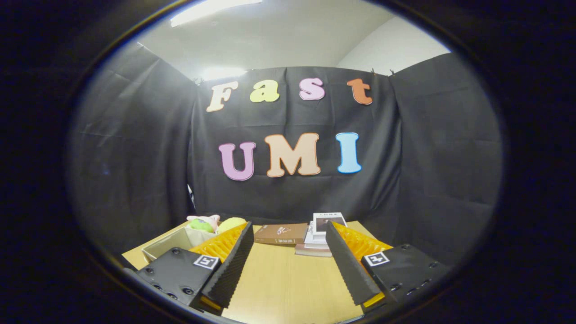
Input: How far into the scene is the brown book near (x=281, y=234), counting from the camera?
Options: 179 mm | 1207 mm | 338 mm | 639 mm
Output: 639 mm
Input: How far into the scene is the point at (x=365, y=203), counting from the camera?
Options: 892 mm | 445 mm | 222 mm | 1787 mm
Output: 892 mm
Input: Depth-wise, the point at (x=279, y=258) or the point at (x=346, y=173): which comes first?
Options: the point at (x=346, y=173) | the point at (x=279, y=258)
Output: the point at (x=279, y=258)
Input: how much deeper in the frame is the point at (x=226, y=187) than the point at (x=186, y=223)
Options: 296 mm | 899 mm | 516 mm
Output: 296 mm
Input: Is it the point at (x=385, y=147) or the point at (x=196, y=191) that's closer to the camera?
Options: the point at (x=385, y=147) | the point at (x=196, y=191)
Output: the point at (x=385, y=147)
